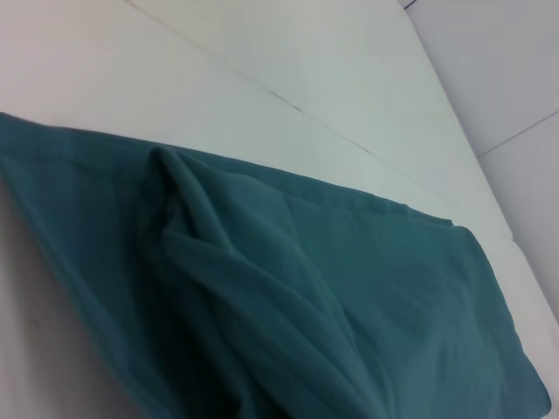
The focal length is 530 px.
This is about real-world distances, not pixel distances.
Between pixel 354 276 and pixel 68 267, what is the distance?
21.1 cm

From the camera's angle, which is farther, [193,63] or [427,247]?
[427,247]

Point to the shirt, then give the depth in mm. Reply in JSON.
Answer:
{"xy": [263, 289], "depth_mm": 241}

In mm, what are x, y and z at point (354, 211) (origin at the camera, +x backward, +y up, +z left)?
(-430, 1, -65)

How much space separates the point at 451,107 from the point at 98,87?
0.853 meters

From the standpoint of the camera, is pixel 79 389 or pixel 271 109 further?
pixel 271 109

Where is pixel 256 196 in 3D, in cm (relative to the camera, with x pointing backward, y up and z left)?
(-29.2, 0.9, 1.0)

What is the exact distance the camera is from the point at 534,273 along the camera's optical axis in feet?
2.879

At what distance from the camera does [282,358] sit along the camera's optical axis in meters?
0.233

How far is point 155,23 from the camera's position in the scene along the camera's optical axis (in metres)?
0.365

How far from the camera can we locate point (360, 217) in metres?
0.428

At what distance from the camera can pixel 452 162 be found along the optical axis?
2.696 feet

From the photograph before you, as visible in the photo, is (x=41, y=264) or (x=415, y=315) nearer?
(x=41, y=264)

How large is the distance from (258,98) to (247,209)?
184 mm

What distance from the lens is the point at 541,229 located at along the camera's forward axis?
0.889 m

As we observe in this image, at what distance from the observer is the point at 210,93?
0.376 m

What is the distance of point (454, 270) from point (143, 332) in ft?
1.163

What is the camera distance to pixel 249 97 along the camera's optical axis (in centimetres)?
41.8
